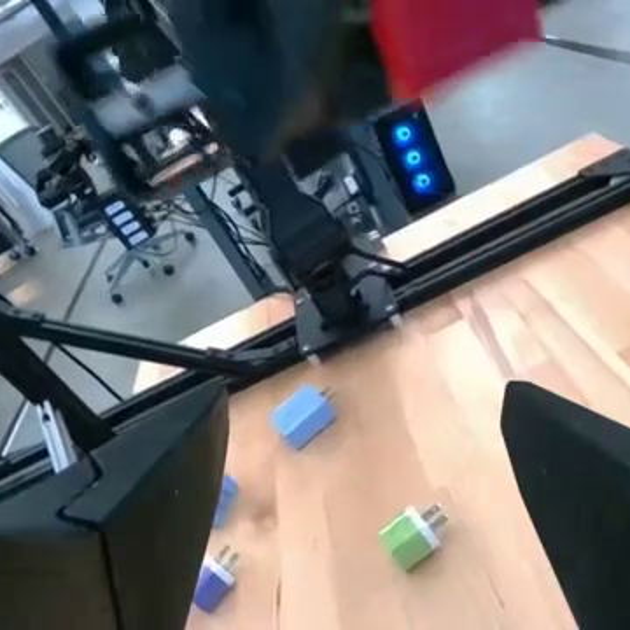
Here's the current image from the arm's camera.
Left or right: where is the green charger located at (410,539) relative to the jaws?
right

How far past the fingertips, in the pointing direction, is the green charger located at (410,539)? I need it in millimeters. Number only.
229

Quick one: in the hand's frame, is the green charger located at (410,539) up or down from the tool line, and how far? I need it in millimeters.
242 down

